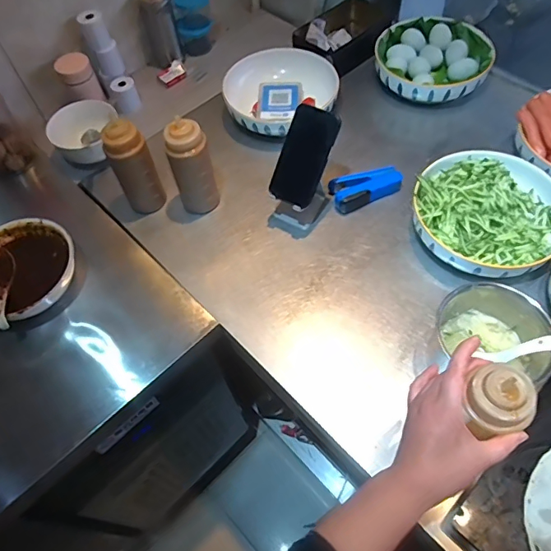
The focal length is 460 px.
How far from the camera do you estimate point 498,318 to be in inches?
24.83

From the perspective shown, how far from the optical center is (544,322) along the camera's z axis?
1.898 ft

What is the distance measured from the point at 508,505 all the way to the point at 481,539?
4.9 centimetres

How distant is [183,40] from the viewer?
1.034m

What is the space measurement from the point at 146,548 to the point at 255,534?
282 mm

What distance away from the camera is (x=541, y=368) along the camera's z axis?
1.931 feet

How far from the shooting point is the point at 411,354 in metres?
0.656

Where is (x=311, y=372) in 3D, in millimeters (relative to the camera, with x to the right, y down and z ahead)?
(51, 138, 653)

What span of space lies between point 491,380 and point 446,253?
0.288 metres

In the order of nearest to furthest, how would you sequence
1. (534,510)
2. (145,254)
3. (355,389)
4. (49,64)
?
(534,510) < (355,389) < (145,254) < (49,64)

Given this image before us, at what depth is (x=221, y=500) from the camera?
128.1 centimetres

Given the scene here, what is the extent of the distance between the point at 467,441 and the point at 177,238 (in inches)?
21.27

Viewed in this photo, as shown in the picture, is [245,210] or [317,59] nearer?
[245,210]

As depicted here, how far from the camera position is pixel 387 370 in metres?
0.651

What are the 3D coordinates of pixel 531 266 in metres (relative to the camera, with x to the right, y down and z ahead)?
(0.361, -0.012, 0.649)

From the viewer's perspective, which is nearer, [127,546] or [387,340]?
[387,340]

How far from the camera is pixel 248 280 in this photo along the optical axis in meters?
0.737

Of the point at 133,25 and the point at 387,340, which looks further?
the point at 133,25

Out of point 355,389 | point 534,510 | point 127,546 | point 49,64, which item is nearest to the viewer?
point 534,510

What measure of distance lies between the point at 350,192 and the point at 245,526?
973 millimetres

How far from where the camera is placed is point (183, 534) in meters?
1.216

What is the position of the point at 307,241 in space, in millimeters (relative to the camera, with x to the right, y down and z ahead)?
(53, -57, 767)

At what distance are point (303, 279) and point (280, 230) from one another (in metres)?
0.103
